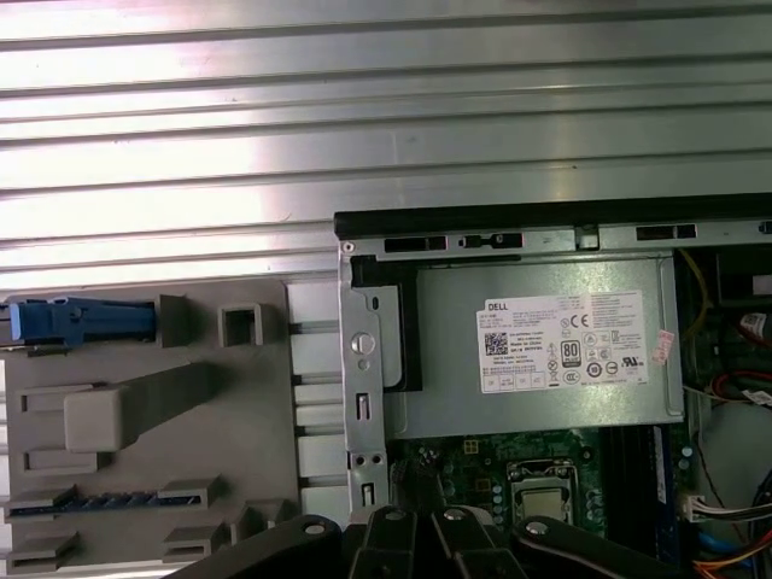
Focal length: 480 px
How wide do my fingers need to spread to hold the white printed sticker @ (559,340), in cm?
In reality, the white printed sticker @ (559,340) is 4.0 cm wide.

